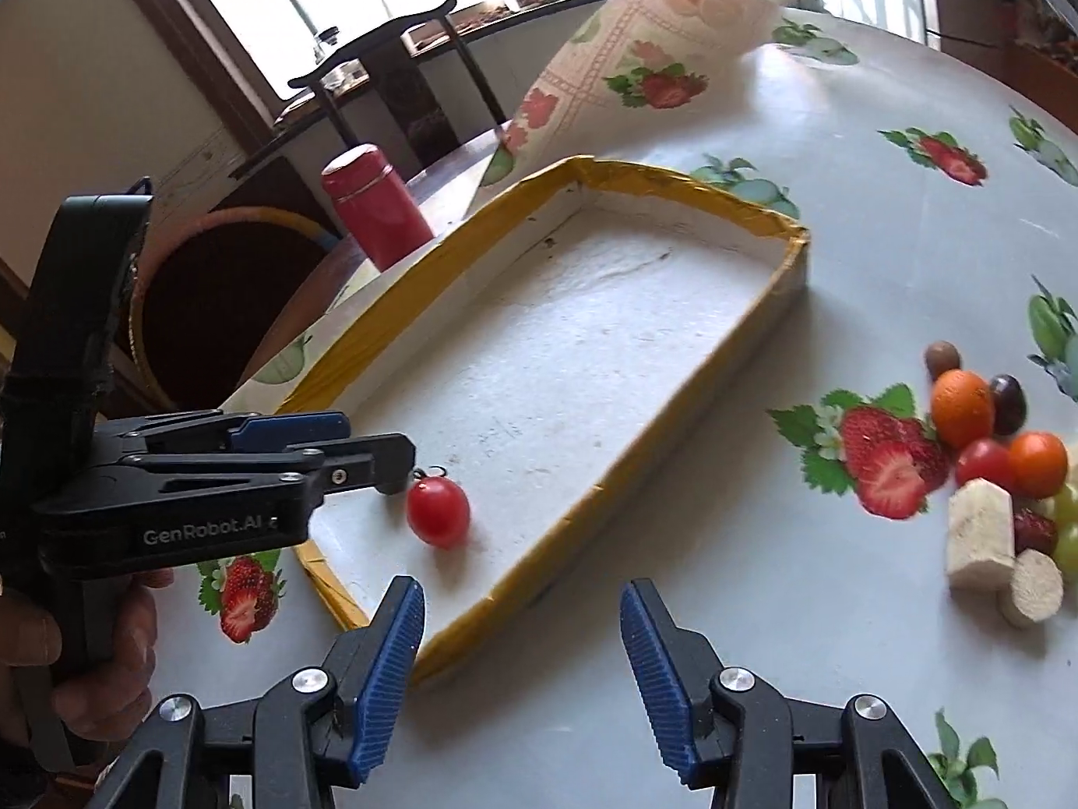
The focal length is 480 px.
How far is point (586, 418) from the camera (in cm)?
23.6
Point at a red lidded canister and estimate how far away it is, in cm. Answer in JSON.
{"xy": [378, 206], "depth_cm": 38.6}
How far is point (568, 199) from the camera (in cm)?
31.4
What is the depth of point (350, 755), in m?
0.06
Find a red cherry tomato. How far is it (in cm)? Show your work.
Pixel: (438, 511)
Endpoints: (405, 508), (470, 508)
Apparent span = 470 - 405 = 65 px
Physical span ≈ 3.0 cm
Depth = focal length · physical span / apparent span = 480 · 3.0 / 65 = 22.2 cm
